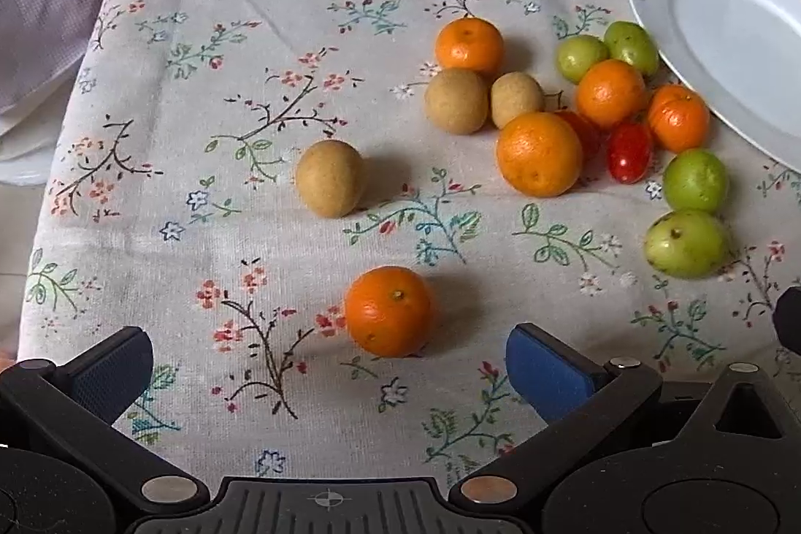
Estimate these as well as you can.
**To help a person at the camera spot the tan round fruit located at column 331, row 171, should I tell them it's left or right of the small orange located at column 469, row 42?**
Left.

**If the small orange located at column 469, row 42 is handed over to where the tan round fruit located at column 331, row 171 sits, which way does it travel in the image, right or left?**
Left.

